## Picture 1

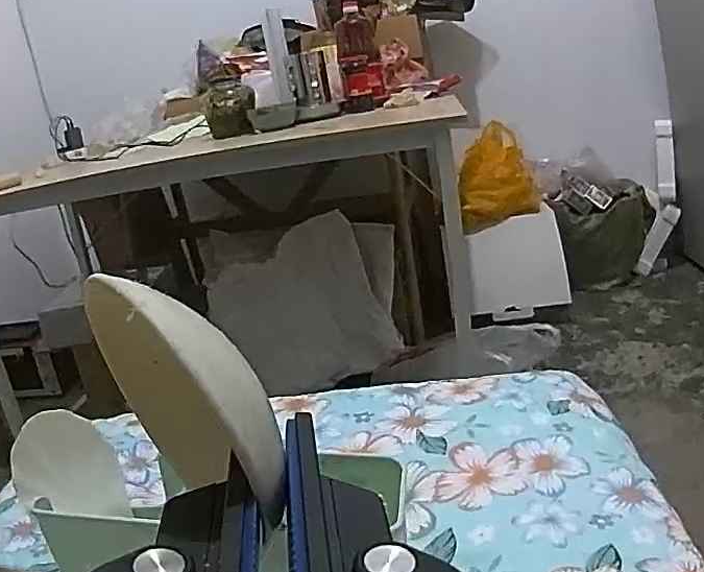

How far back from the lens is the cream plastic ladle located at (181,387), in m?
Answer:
0.10 metres
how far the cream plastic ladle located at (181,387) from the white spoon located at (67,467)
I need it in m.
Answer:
0.26 metres
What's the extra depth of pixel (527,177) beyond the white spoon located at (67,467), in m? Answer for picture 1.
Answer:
1.71 metres
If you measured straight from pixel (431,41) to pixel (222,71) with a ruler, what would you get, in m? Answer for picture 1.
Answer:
0.77 metres
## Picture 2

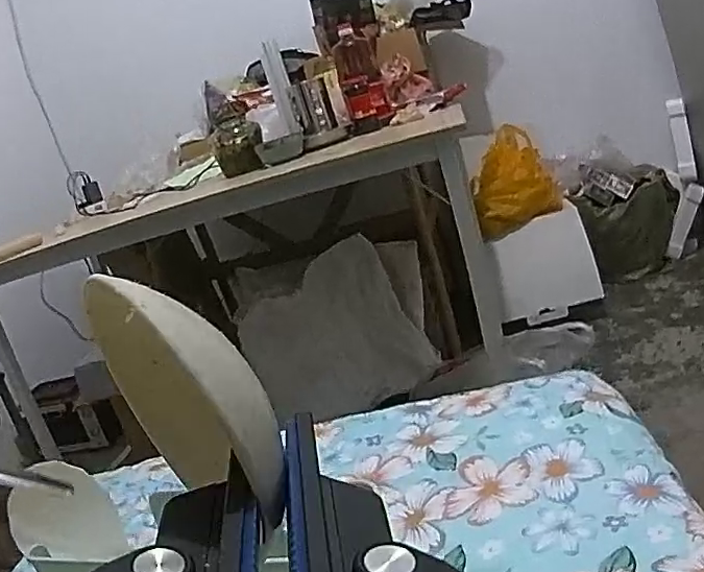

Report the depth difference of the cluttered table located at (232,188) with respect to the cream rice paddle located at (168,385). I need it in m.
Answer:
1.04 metres
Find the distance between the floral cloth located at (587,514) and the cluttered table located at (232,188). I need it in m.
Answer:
0.90 metres
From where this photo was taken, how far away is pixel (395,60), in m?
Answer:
1.87 metres
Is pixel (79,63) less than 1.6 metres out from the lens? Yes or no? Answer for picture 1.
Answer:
no
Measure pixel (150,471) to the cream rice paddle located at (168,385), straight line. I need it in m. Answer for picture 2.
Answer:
0.58 metres
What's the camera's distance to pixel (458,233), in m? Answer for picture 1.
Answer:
1.13 metres
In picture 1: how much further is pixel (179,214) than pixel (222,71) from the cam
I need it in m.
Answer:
0.39 metres
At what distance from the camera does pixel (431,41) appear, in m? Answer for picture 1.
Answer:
2.20 metres
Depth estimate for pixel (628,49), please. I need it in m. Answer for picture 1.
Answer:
2.11 metres
